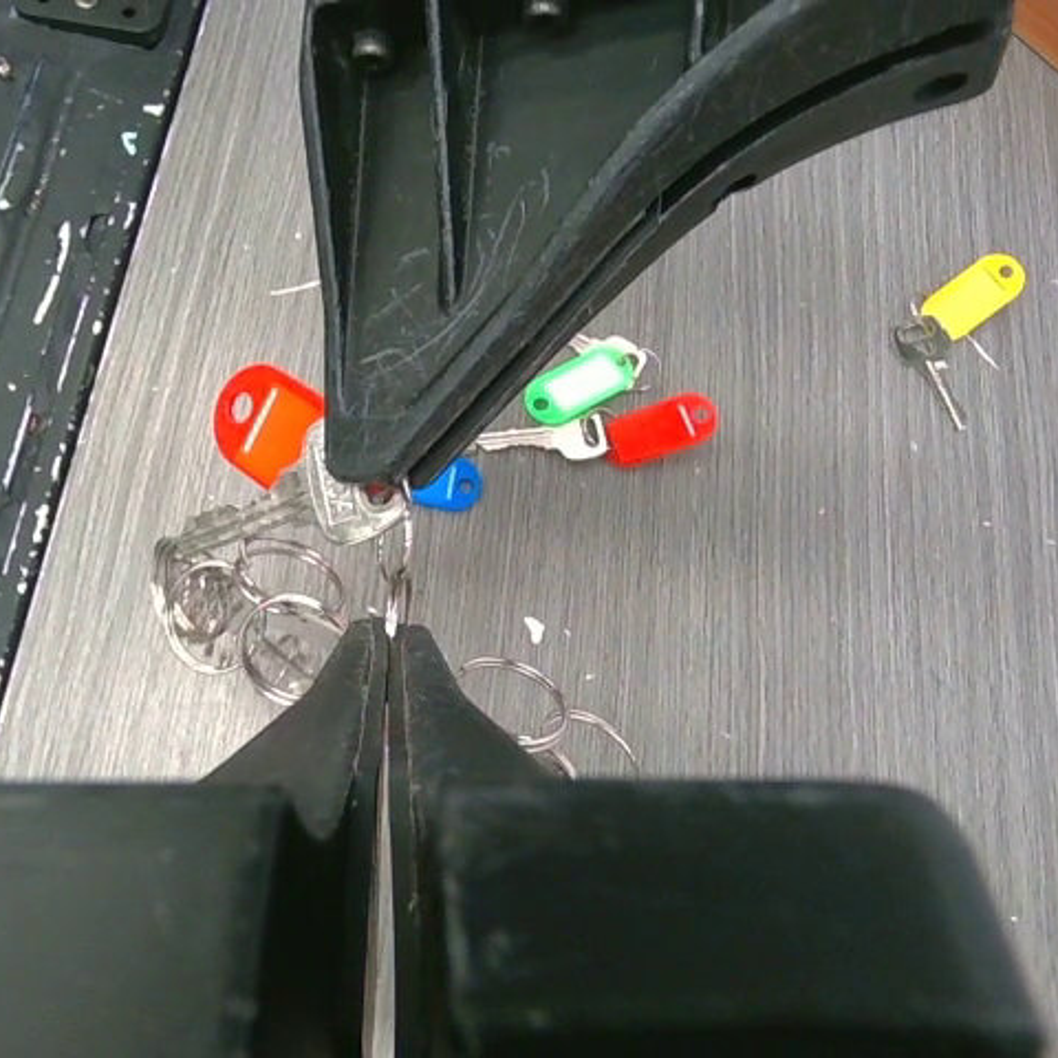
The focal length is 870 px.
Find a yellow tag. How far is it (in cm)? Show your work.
Location: (992, 281)
Edges: (939, 322), (1019, 263)
Span in pixels = sqrt((1019 - 939)^2 + (322 - 263)^2) = 99 px
Physical span ≈ 4.5 cm
Depth = focal length * physical span / span in pixels = 870 * 4.5 / 99 = 39.5 cm
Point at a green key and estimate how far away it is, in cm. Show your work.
Location: (605, 369)
Edges: (573, 360), (598, 406)
Span in pixels = sqrt((598 - 573)^2 + (406 - 360)^2) = 52 px
Physical span ≈ 2.2 cm
Depth = focal length * physical span / span in pixels = 870 * 2.2 / 52 = 36.8 cm
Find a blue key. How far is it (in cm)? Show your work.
Location: (459, 490)
Edges: (430, 507), (479, 473)
Span in pixels = sqrt((479 - 430)^2 + (507 - 473)^2) = 60 px
Physical span ≈ 2.4 cm
Depth = focal length * physical span / span in pixels = 870 * 2.4 / 60 = 34.8 cm
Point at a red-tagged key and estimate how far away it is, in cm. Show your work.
Location: (267, 408)
Edges: (235, 465), (290, 374)
Span in pixels = sqrt((290 - 235)^2 + (465 - 374)^2) = 106 px
Physical span ≈ 2.1 cm
Depth = focal length * physical span / span in pixels = 870 * 2.1 / 106 = 17.2 cm
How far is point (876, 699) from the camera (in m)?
0.333
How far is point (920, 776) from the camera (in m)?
0.326
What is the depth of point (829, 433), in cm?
36.5
